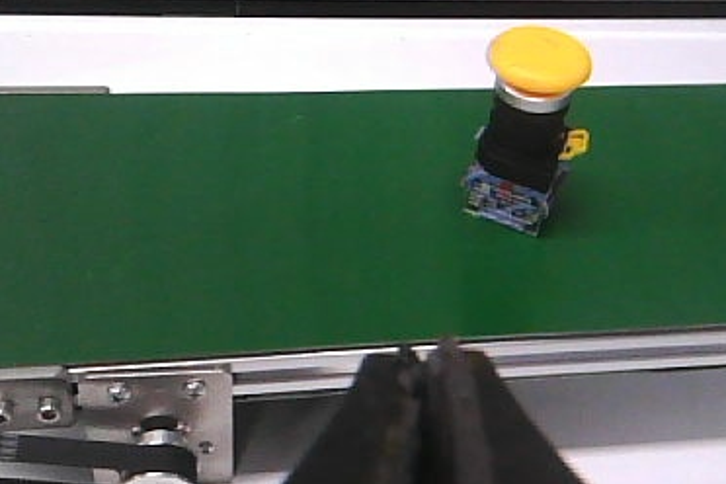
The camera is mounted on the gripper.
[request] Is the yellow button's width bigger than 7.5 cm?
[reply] no
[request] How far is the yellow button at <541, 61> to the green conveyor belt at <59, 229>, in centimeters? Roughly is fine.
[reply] Just about 19 cm.
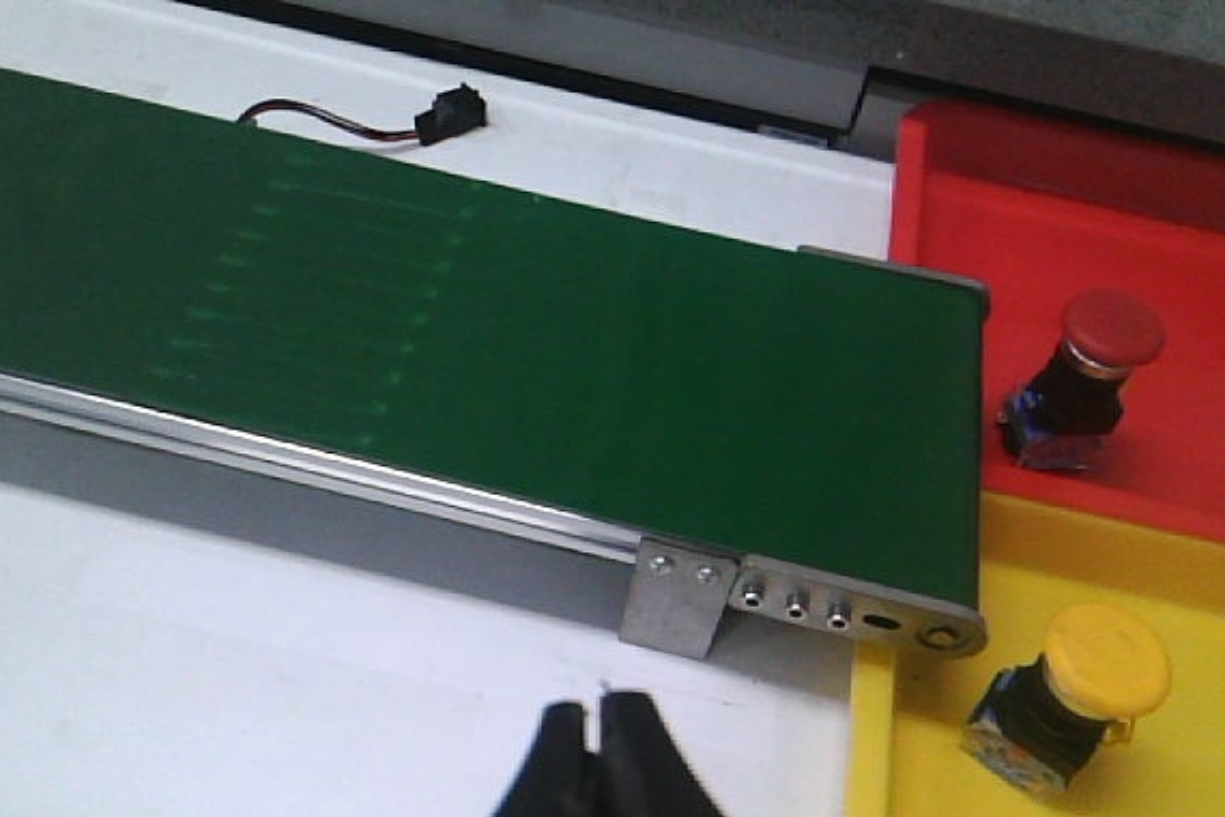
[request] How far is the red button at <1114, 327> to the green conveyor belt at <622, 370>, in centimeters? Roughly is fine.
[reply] Just about 19 cm.
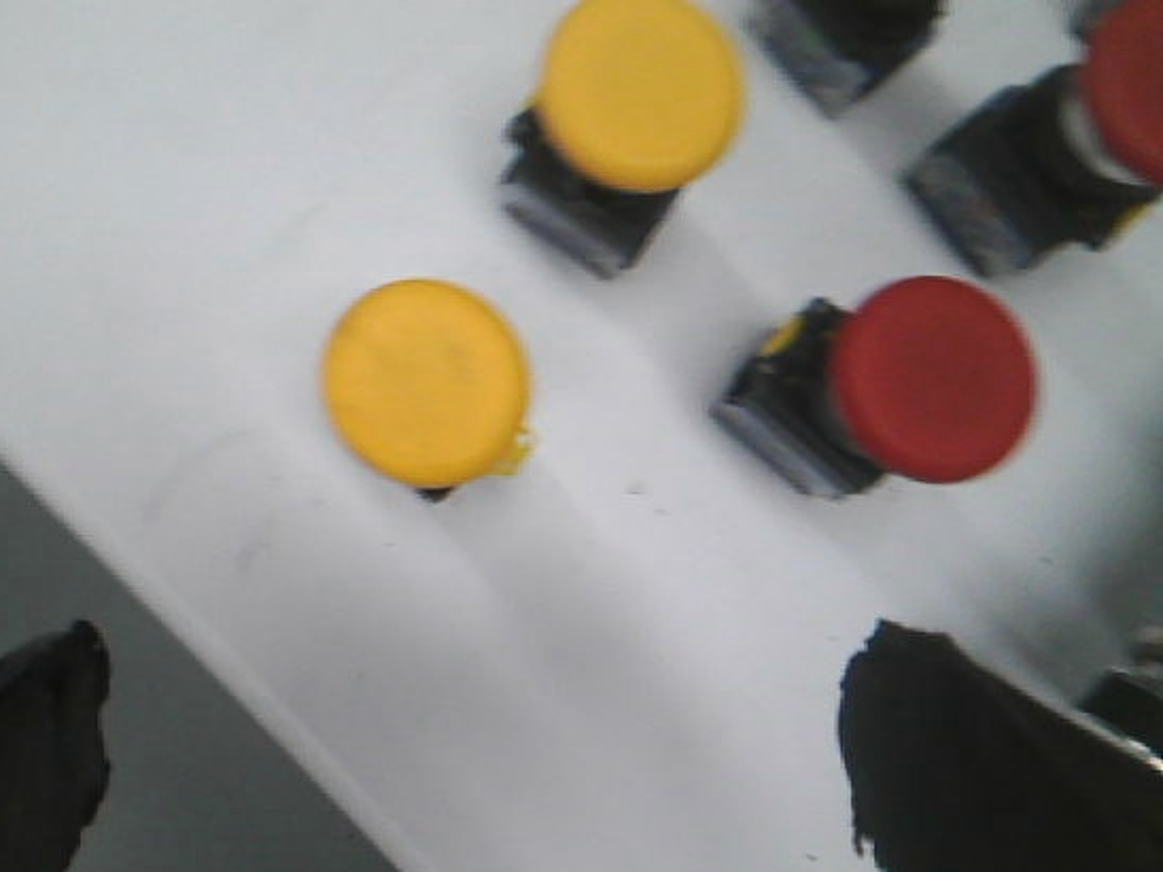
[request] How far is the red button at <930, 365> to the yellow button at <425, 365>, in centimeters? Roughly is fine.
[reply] Just about 9 cm.
